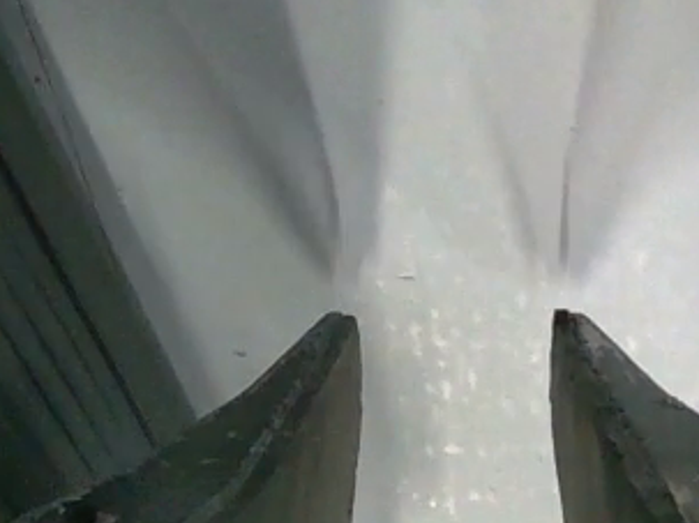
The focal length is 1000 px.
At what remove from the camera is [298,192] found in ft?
0.482

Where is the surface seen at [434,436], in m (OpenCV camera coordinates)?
(0.015, 0.031, 0.175)

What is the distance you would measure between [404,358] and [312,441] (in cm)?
6.6

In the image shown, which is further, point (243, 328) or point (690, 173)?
point (243, 328)

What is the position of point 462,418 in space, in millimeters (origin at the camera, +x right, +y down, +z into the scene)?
(20, 27, 172)

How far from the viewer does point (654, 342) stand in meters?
0.157

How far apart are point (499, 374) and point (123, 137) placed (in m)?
0.071

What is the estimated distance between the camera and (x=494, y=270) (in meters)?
0.151

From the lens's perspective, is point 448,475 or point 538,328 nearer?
point 538,328

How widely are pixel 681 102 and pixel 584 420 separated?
0.050 meters

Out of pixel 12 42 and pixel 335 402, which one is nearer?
pixel 335 402

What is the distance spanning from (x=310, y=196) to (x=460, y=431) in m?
0.054

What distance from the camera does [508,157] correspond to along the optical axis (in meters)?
0.139

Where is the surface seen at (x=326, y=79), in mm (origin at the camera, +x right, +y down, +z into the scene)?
(-3, -25, 135)

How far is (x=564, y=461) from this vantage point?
0.421ft

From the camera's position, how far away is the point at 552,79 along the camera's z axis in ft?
0.429

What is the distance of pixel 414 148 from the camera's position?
14.0 cm

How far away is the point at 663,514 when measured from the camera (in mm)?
73

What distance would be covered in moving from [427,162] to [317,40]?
0.024 m

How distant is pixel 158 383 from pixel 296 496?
8.1 centimetres

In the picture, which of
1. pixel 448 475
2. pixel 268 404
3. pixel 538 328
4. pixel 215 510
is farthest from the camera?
pixel 448 475

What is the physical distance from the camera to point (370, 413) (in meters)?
0.174

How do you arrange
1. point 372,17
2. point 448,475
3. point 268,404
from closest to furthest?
point 268,404, point 372,17, point 448,475
